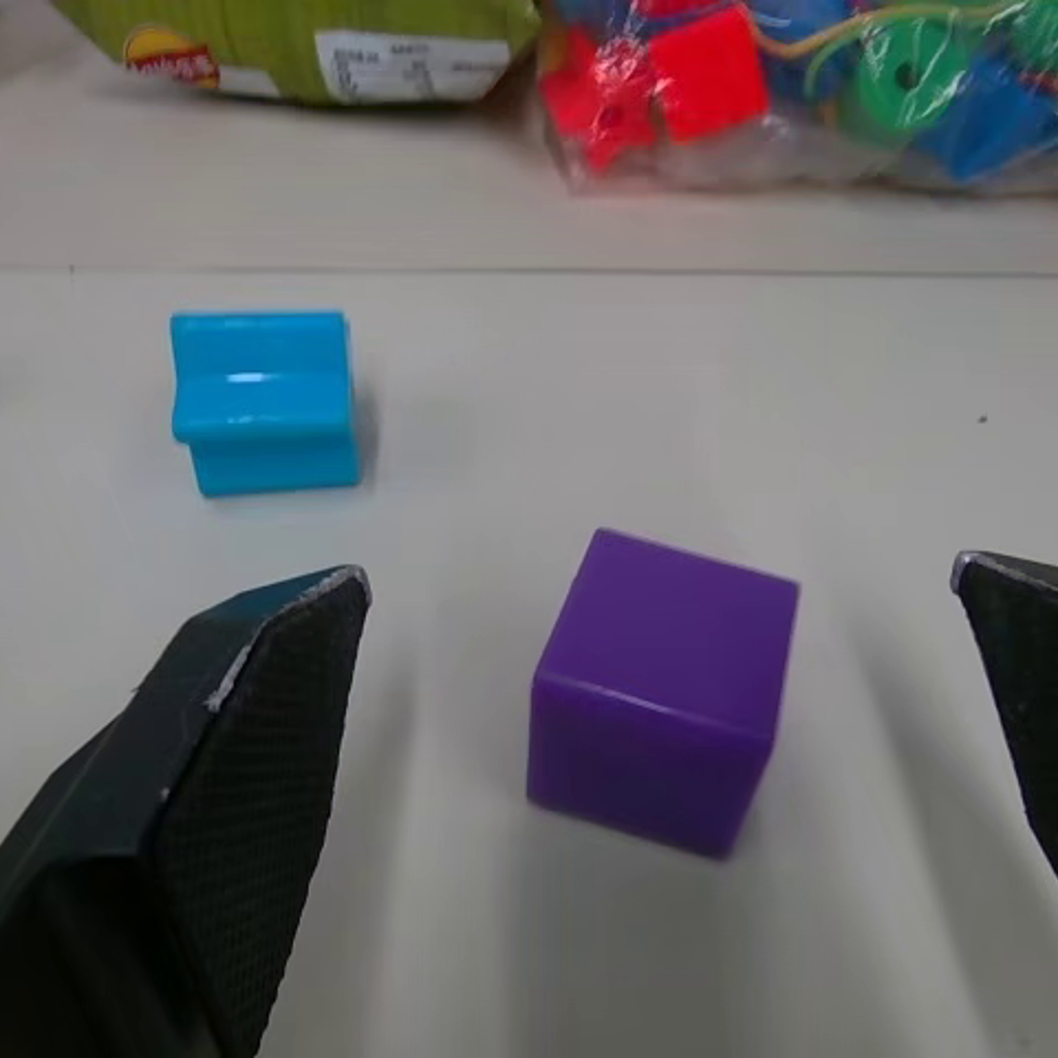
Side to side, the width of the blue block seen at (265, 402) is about 3.1 cm.
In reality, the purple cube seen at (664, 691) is 2.8 cm wide.
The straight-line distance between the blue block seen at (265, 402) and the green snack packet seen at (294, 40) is 19.0 cm.
